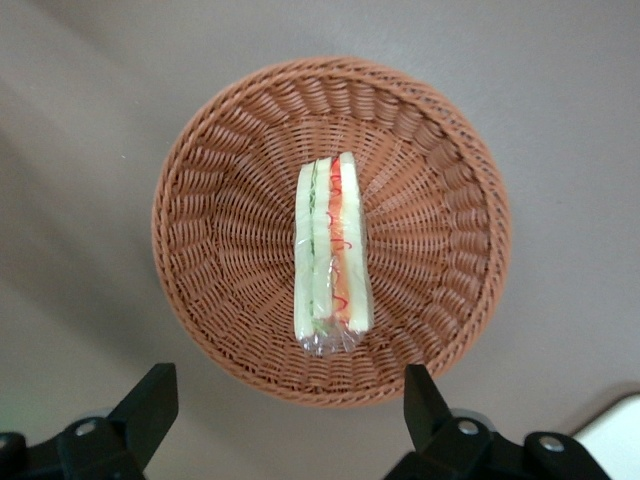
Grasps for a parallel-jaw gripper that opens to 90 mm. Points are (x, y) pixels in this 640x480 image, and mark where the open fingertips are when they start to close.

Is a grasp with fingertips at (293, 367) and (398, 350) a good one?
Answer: No

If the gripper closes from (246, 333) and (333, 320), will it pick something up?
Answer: No

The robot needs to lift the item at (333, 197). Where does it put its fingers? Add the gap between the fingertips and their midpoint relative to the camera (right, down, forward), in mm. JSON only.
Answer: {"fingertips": [[277, 285], [385, 262]], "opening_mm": 79, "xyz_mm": [5, 21, 275]}

